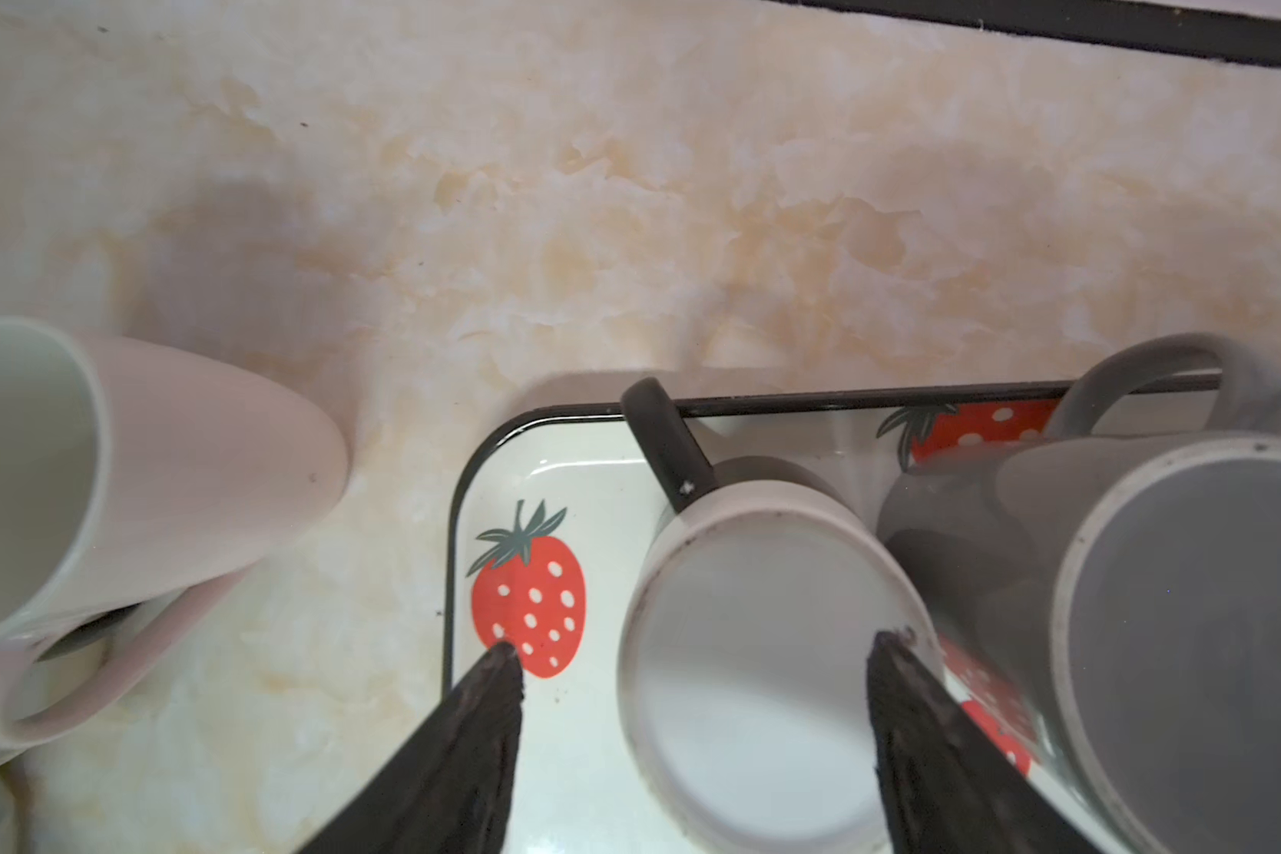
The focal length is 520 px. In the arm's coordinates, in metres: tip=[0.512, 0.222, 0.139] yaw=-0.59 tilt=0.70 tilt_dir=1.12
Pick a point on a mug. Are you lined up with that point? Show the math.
Mug: pixel (770, 590)
Where the gripper would land if lowered vertically: (693, 642)
Gap right in the image ≈ 0.017 m
Gap up in the image ≈ 0.010 m
Image right, in the arm's axes = (cos(yaw), sin(yaw)) = (cos(-0.59), sin(-0.59)) = (0.831, -0.556)
Image up, in the arm's axes = (-sin(yaw), cos(yaw)) = (0.556, 0.831)
Move = gap right × image right + gap up × image up = 0.017 × (0.831, -0.556) + 0.010 × (0.556, 0.831) = (0.020, -0.001) m
Target = tip + move = (0.512, 0.222) + (0.020, -0.001) = (0.532, 0.221) m
Distance to move = √(0.020² + (-0.001)²) = 0.02002 m
Lined up (within 0.02 m)? 0.02002 ≥ 0.02, so no
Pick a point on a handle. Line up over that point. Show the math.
Handle: pixel (1252, 404)
Where the gripper would land if lowered vertically: (693, 642)
Gap right in the image ≈ 0.129 m
Gap up in the image ≈ 0.047 m
Image right, in the arm's axes = (cos(yaw), sin(yaw)) = (cos(-0.59), sin(-0.59)) = (0.831, -0.556)
Image up, in the arm's axes = (-sin(yaw), cos(yaw)) = (0.556, 0.831)
Move = gap right × image right + gap up × image up = 0.129 × (0.831, -0.556) + 0.047 × (0.556, 0.831) = (0.133, -0.033) m
Target = tip + move = (0.512, 0.222) + (0.133, -0.033) = (0.645, 0.189) m
Distance to move = √(0.133² + (-0.033)²) = 0.137 m
Lined up before the move (within 0.02 m)? 0.137 ≥ 0.02, so no
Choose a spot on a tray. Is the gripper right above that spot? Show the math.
Tray: pixel (561, 468)
Where the gripper would land if lowered vertically: (693, 642)
Gap right in the image ≈ -0.066 m
Gap up in the image ≈ 0.039 m
Image right, in the arm's axes = (cos(yaw), sin(yaw)) = (cos(-0.59), sin(-0.59)) = (0.831, -0.556)
Image up, in the arm's axes = (-sin(yaw), cos(yaw)) = (0.556, 0.831)
Move = gap right × image right + gap up × image up = -0.066 × (0.831, -0.556) + 0.039 × (0.556, 0.831) = (-0.033, 0.069) m
Target = tip + move = (0.512, 0.222) + (-0.033, 0.069) = (0.479, 0.291) m
Distance to move = √((-0.033)² + 0.069²) = 0.076 m
Lined up (within 0.02 m)? 0.076 ≥ 0.02, so no
